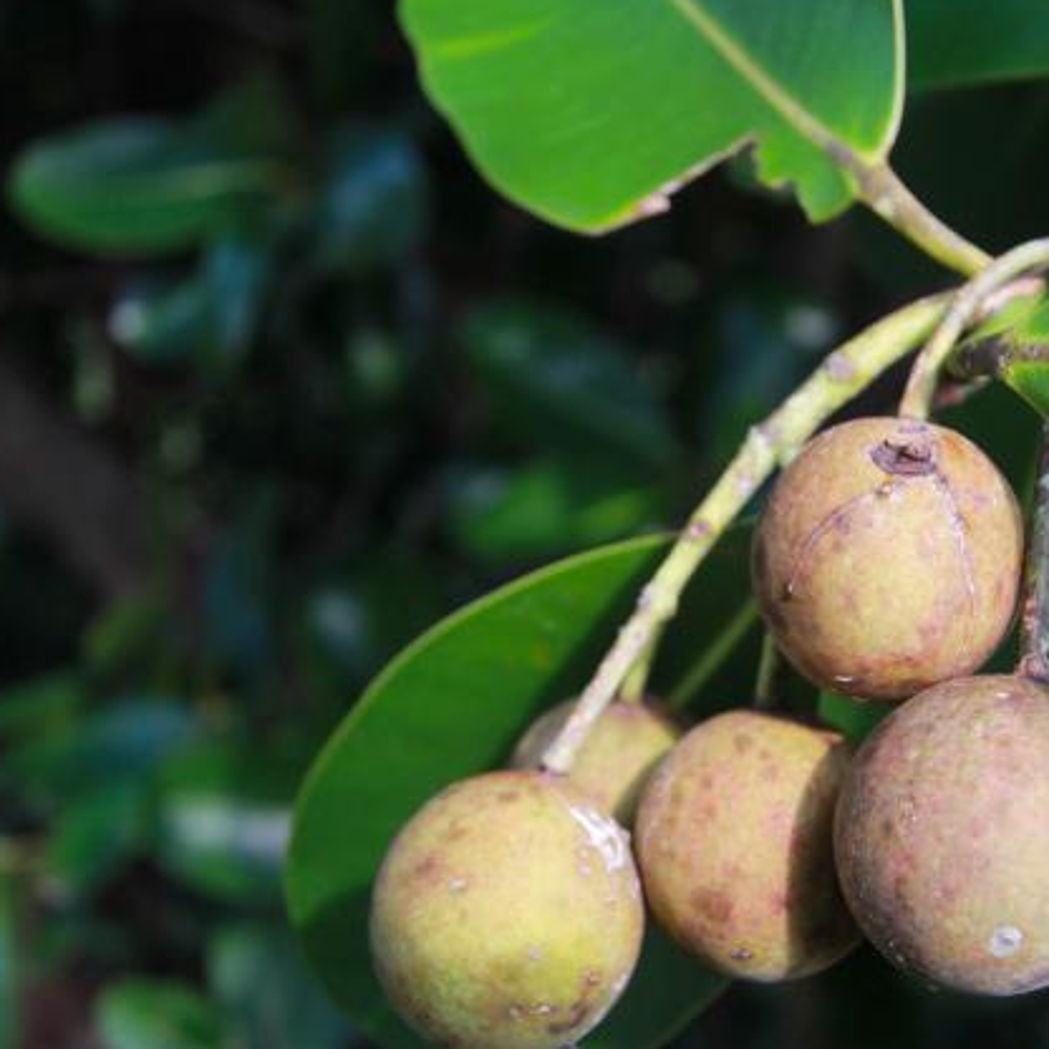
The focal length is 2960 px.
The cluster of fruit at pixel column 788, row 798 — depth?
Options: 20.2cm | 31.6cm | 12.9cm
31.6cm
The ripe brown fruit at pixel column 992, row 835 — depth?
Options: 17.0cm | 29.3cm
29.3cm
